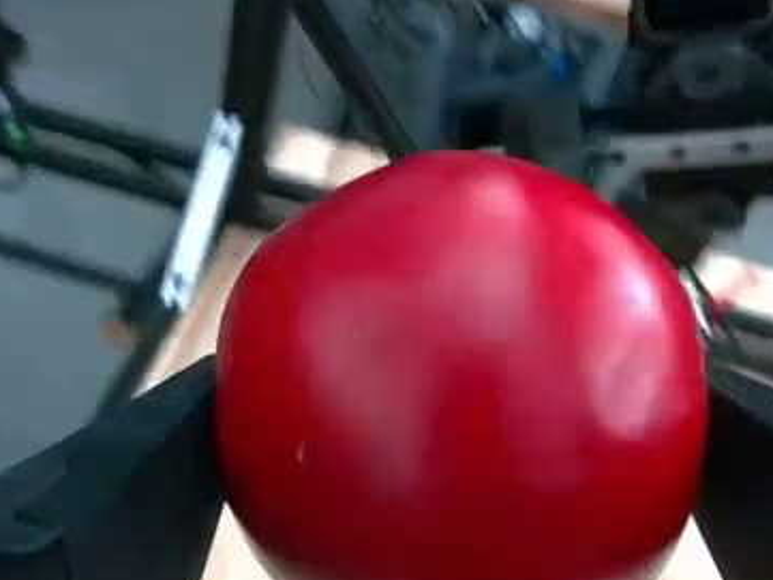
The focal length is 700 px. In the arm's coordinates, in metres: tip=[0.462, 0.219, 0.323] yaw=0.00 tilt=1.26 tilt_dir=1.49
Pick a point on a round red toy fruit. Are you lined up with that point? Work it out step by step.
Round red toy fruit: pixel (463, 394)
Where the gripper would land, going straight down: (468, 391)
Offset right in the image ≈ -0.010 m
Offset up in the image ≈ -0.025 m
Image right, in the arm's axes = (cos(yaw), sin(yaw)) = (cos(0.00), sin(0.00)) = (1.000, 0.000)
Image up, in the arm's axes = (-sin(yaw), cos(yaw)) = (0.000, 1.000)
Move = offset right × image right + offset up × image up = -0.010 × (1.000, 0.000) + (-0.025) × (0.000, 1.000) = (-0.010, -0.025) m
New position = tip + move = (0.462, 0.219) + (-0.010, -0.025) = (0.452, 0.194) m
Distance to move = √((-0.010)² + (-0.025)²) = 0.027 m
Lined up (within 0.02 m)? 0.027 ≥ 0.02, so no
